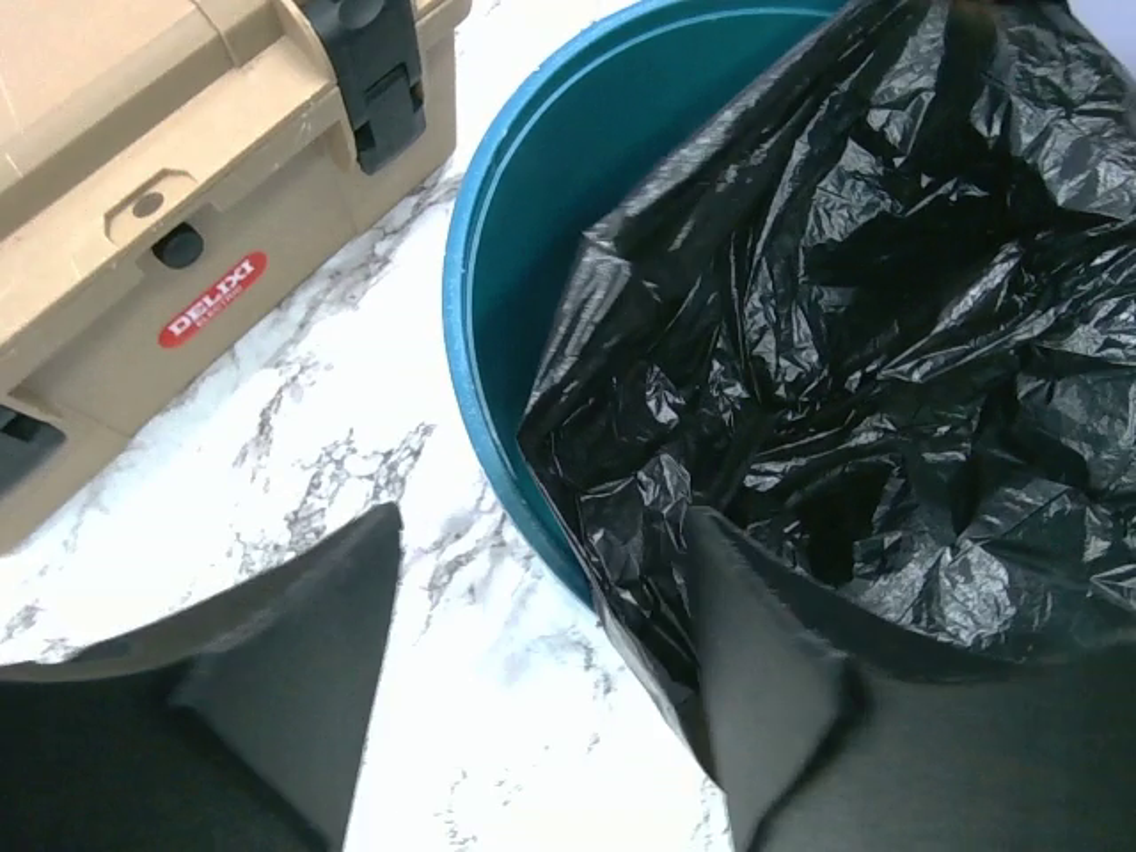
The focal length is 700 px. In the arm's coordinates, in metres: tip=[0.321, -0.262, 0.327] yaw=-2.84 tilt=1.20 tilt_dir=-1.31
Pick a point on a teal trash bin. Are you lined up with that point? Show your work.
Teal trash bin: pixel (645, 75)
Spot straight below the gripper: (536, 549)
Offset right in the picture ≈ 0.038 m
Offset up in the picture ≈ 0.176 m
Picture right, in the arm's axes = (cos(yaw), sin(yaw)) = (cos(-2.84), sin(-2.84)) = (-0.955, -0.297)
Picture up, in the arm's axes = (-sin(yaw), cos(yaw)) = (0.297, -0.955)
Move = offset right × picture right + offset up × picture up = 0.038 × (-0.955, -0.297) + 0.176 × (0.297, -0.955) = (0.016, -0.179) m
Target = tip + move = (0.321, -0.262) + (0.016, -0.179) = (0.337, -0.441) m
Distance to move = √(0.016² + (-0.179)²) = 0.180 m
Lined up (within 0.02 m)? 0.180 ≥ 0.02, so no
